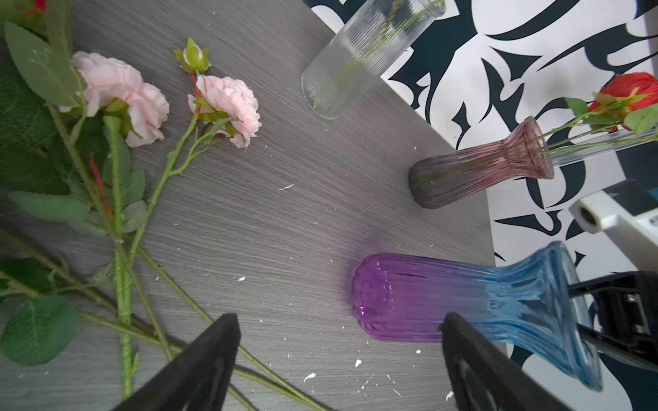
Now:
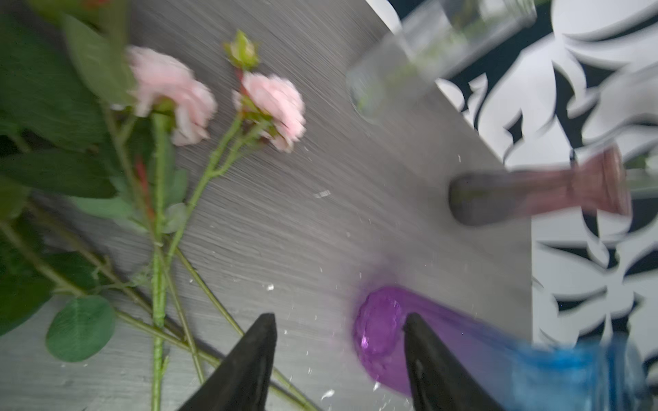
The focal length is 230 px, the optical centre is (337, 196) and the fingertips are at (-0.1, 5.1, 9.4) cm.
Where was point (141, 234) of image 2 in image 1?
[99, 237]
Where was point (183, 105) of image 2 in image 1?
[134, 105]
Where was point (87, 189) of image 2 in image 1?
[38, 185]
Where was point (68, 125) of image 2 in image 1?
[13, 127]
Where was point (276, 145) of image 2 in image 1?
[235, 142]
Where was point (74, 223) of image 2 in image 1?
[26, 230]
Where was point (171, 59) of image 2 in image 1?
[118, 62]
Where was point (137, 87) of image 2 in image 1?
[84, 89]
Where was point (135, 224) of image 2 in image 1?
[92, 227]
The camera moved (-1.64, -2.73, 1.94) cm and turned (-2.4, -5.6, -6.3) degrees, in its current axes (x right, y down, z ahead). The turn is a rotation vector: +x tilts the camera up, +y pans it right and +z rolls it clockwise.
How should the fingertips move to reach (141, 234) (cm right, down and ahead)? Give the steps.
In image 1: (99, 237)
Lens distortion: small
Corrected for the turn = (99, 237) rotated by (2.4, 5.6, 6.3) degrees = (140, 201)
Shift in y = 201 - 234 = -33 px
Pixels from centre = 201 - 196 = 5 px
Depth = (focal length · move down - pixels from centre · move ahead) / shift = (230 · (-2.73) - 5 · 1.94) / (-33) = (-627.9 - 9.7) / (-33) = -637.6 / (-33) = 19.3 cm
Right of the camera ≈ -16.5 cm
Down from the camera ≈ 3.0 cm
Offset = (right, down, depth) - fingertips = (-16.5, 3.0, 19.3) - (-0.1, 5.1, 9.4) = (-16.4, -2.1, 9.9) cm
Between the fingers? no
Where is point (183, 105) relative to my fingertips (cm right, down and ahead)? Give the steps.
In image 1: (134, 105)
Lens distortion: small
Corrected for the turn = (134, 105) rotated by (2.4, 5.6, 6.3) degrees = (178, 81)
Shift in y = 81 - 105 = -24 px
Pixels from centre = 81 - 196 = -115 px
Depth = (focal length · move down - pixels from centre · move ahead) / shift = (230 · (-2.73) - (-115) · 1.94) / (-24) = (-627.9 - (-223.1)) / (-24) = -404.8 / (-24) = 16.9 cm
Right of the camera ≈ -11.3 cm
Down from the camera ≈ -6.3 cm
Offset = (right, down, depth) - fingertips = (-11.3, -6.3, 16.9) - (-0.1, 5.1, 9.4) = (-11.2, -11.4, 7.5) cm
Between the fingers? no
